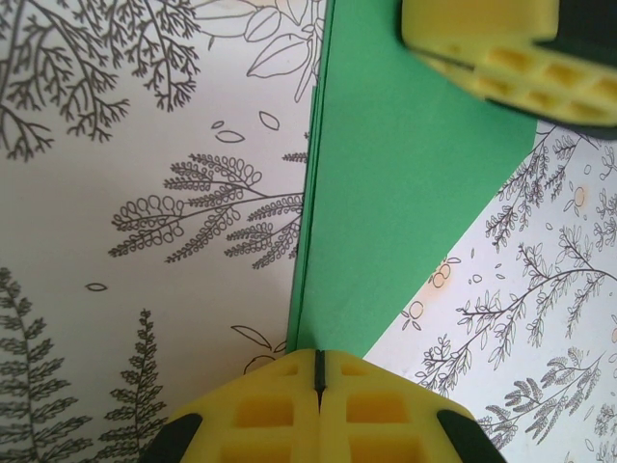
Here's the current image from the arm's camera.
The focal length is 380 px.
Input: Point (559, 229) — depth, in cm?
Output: about 15.9 centimeters
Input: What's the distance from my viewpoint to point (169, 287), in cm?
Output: about 7.6 centimeters
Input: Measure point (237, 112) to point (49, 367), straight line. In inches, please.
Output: about 2.4 inches
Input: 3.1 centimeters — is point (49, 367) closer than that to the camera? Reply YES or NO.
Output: NO
